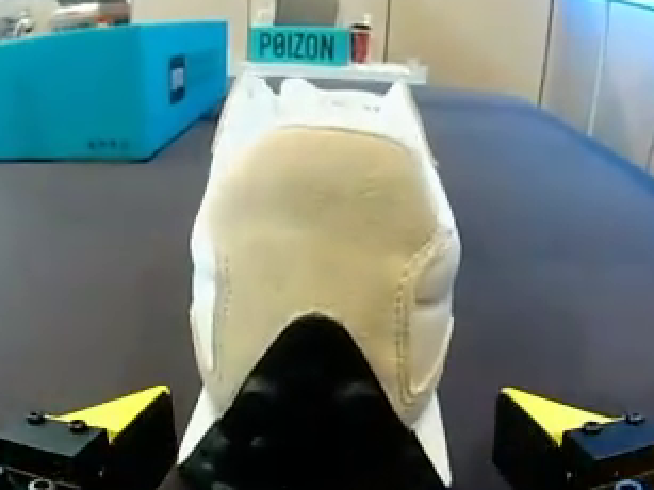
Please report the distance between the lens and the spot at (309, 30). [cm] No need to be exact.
roughly 166 centimetres
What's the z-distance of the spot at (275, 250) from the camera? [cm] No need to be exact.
roughly 9 centimetres
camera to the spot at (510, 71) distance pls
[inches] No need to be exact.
roughly 78 inches
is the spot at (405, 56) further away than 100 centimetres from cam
yes
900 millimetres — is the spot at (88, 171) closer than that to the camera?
yes
